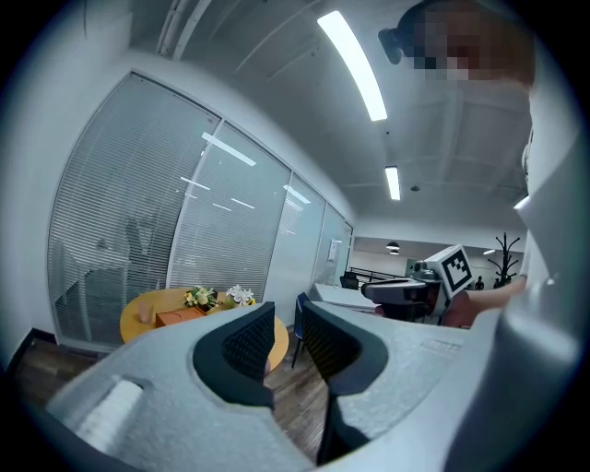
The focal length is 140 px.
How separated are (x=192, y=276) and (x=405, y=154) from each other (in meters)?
4.157

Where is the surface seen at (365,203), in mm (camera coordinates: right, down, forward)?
(2367, -1012, 4199)

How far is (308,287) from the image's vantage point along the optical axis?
2.465 meters

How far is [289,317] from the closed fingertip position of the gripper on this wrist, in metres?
2.437

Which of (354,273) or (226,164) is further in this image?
(354,273)

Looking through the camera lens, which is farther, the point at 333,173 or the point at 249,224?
the point at 333,173

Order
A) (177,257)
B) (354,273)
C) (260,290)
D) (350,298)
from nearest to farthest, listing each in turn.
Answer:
1. (177,257)
2. (260,290)
3. (350,298)
4. (354,273)

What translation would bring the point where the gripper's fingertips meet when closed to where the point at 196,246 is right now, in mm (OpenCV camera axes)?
(-858, 57, 981)

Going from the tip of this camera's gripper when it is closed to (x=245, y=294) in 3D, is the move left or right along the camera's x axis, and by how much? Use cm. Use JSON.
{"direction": "left", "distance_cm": 34.9}

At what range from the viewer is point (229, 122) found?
3.777 ft

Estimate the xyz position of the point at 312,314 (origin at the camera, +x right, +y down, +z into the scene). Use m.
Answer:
(0.014, 0.059, 0.093)

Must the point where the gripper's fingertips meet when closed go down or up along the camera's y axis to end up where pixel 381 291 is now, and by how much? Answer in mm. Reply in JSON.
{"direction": "down", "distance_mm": 44}

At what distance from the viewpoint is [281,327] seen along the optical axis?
84.5cm

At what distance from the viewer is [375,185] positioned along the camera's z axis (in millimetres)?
3394

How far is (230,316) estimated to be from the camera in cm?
7.4

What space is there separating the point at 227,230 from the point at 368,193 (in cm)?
398.0

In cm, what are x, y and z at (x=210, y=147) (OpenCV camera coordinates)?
(-77.7, -82.6, 108.0)

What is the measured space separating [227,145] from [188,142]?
386 mm

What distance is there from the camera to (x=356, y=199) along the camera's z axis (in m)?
4.162

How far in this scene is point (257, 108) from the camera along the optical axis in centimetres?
139.4

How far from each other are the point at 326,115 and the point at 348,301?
10.058ft

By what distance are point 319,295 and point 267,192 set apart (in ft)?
5.132

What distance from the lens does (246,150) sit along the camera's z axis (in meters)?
1.376

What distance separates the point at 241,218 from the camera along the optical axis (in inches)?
55.57

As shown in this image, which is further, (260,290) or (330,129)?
(330,129)

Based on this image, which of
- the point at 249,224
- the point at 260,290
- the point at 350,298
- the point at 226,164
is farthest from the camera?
the point at 350,298

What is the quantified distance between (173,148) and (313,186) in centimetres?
205.0
